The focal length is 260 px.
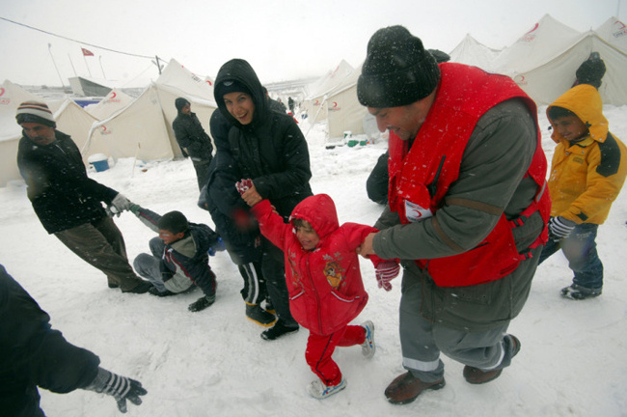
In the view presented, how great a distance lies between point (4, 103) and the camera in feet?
30.5

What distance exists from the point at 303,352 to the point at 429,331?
1017 millimetres

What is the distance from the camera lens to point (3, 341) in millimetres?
1028

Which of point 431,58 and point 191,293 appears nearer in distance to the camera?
point 431,58

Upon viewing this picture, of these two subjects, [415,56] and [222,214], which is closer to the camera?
[415,56]

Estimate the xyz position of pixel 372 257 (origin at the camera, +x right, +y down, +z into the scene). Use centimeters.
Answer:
(33, 27, 146)

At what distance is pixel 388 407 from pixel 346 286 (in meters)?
0.78

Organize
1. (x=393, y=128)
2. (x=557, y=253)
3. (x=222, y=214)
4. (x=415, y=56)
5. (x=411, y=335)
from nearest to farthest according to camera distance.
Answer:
1. (x=415, y=56)
2. (x=393, y=128)
3. (x=411, y=335)
4. (x=222, y=214)
5. (x=557, y=253)

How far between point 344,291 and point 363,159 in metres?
6.37

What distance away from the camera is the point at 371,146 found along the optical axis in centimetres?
955

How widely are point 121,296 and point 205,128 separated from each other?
8.61 metres

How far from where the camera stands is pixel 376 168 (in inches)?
155

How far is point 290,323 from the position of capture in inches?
87.5

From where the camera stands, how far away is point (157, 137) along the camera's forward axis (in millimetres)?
10070

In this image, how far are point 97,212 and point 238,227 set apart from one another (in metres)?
1.96

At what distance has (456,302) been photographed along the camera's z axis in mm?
1258

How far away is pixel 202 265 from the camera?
253 centimetres

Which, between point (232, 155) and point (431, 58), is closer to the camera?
point (431, 58)

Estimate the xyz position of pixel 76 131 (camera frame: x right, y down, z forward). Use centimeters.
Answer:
(-946, -306, 1050)

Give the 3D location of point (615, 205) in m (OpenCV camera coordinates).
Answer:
(4.01, -0.04, 3.48)

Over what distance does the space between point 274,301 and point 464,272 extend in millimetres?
1492

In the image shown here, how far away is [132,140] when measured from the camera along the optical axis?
1001cm

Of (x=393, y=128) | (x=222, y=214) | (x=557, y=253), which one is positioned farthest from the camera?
(x=557, y=253)
